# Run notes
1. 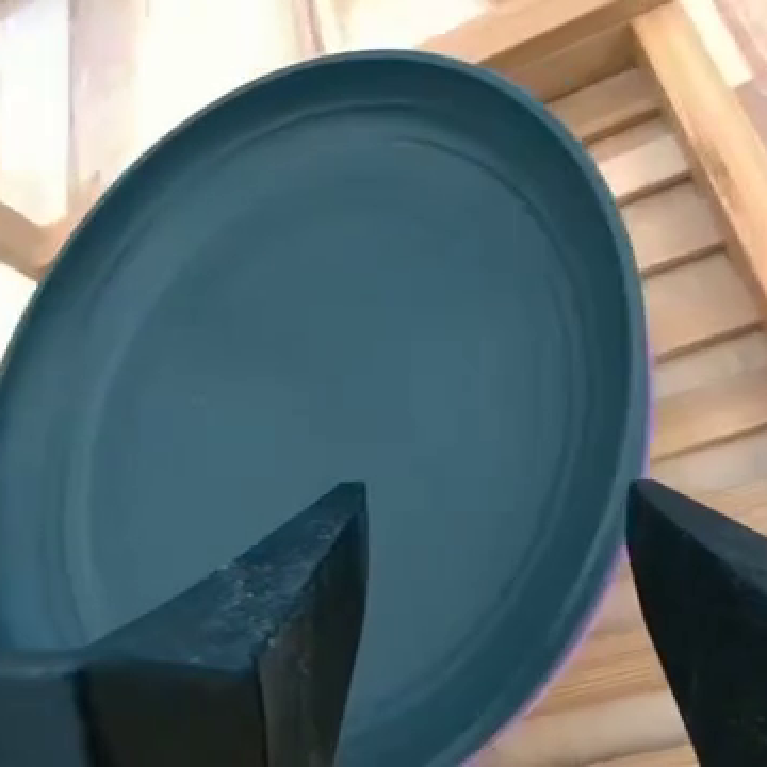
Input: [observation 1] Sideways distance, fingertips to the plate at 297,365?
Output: Just about 0.050 m left.
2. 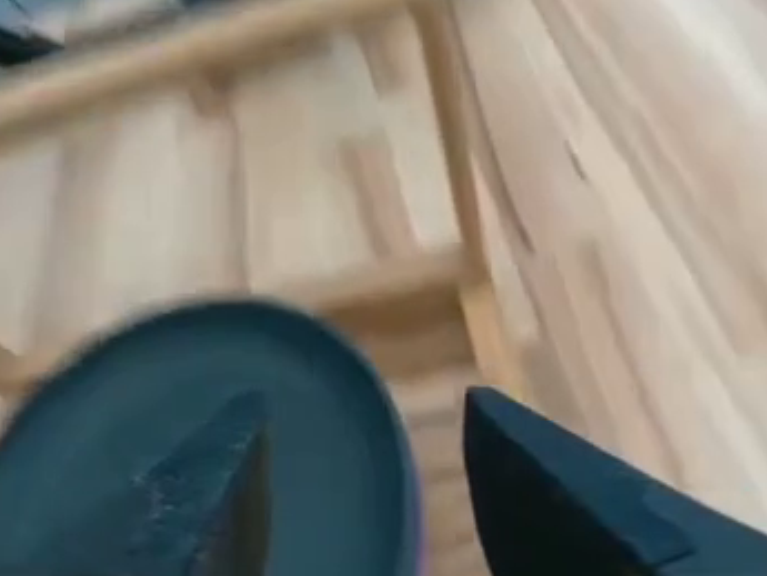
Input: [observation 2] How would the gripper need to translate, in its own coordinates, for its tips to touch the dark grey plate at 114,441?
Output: It's 0.091 m left, 0.108 m down and 0.162 m forward.
